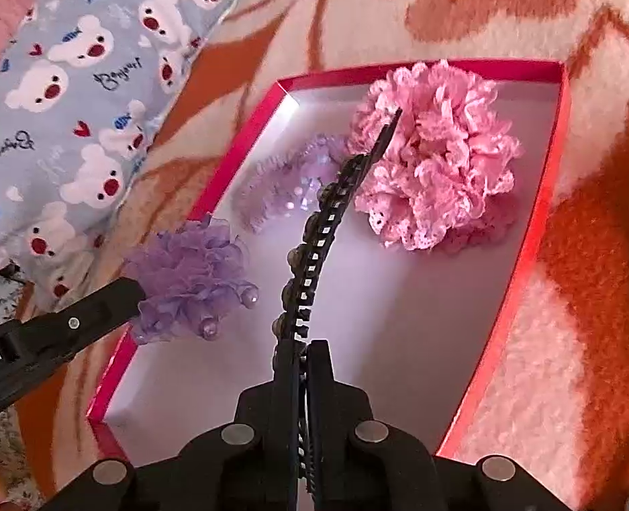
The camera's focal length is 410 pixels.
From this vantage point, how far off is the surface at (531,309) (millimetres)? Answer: 151 mm
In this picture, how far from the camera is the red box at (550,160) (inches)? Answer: 5.7 in
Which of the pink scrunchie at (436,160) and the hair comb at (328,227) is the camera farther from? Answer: the pink scrunchie
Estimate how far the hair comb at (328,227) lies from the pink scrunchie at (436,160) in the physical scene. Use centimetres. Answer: 5.9 cm
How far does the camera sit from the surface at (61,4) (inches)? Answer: 14.3 in
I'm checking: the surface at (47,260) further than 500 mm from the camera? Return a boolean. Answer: false
